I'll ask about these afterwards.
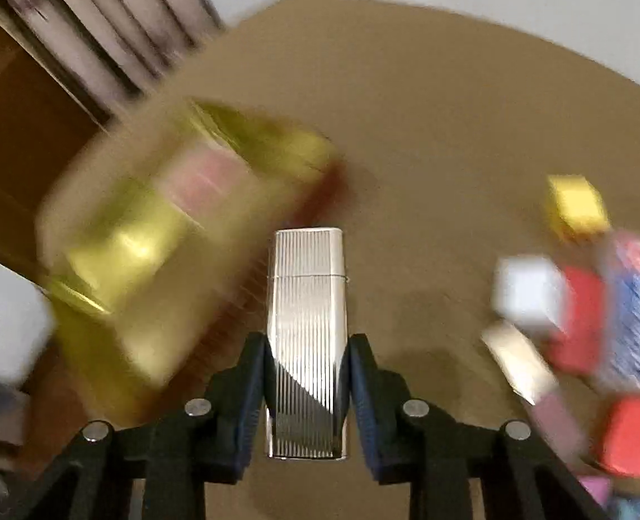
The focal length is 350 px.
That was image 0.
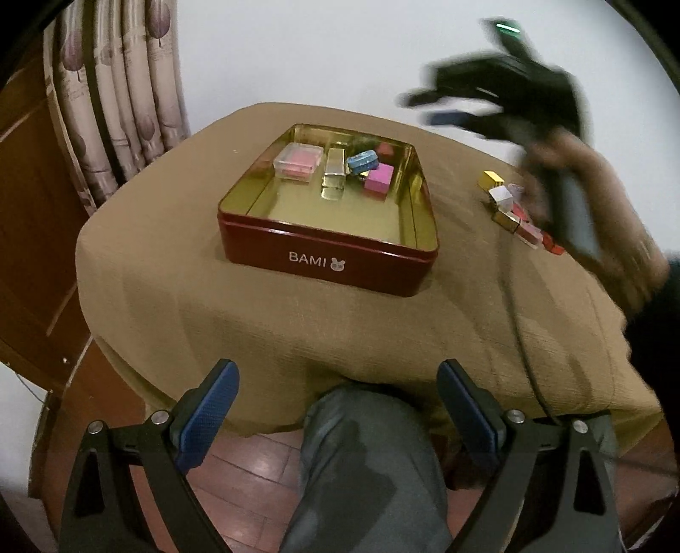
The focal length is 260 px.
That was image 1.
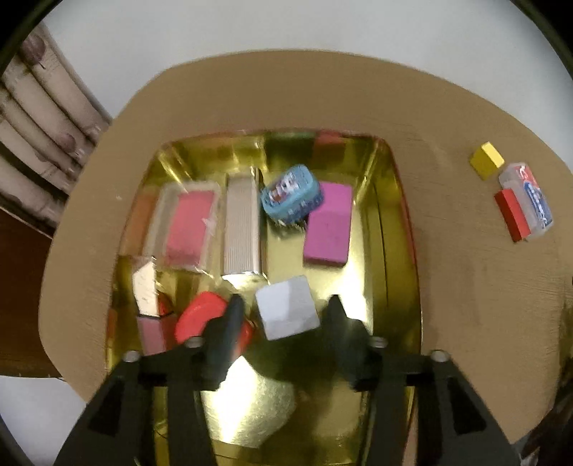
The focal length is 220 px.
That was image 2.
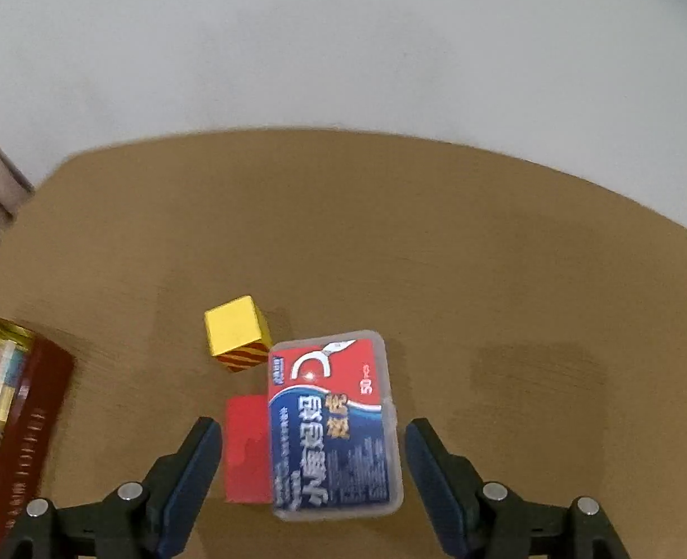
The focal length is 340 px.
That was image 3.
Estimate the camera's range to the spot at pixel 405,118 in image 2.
7.7 in, roughly.

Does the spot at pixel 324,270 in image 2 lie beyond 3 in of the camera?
Yes

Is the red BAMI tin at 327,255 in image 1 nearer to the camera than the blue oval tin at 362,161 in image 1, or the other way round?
That's the red BAMI tin.

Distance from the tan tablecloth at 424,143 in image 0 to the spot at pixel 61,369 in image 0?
Somewhere around 55.3 in.

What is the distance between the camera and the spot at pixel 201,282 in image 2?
Roughly 5.8 in from the viewpoint.

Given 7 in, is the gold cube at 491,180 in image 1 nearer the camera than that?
No

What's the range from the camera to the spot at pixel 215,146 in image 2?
The depth is 5.9 in.

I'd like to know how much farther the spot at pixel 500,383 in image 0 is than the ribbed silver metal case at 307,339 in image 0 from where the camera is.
It's 2.0 in deeper.

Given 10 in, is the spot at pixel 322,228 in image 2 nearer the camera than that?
Yes

